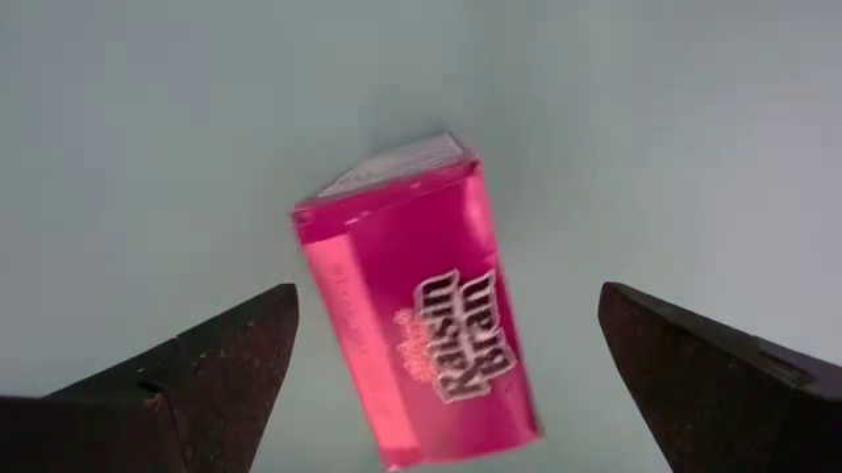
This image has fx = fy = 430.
Should the hand be moved left or right to match up with the pink Raisin Bran box at <421, 355>? Tell me briefly. Going by the photo, left.
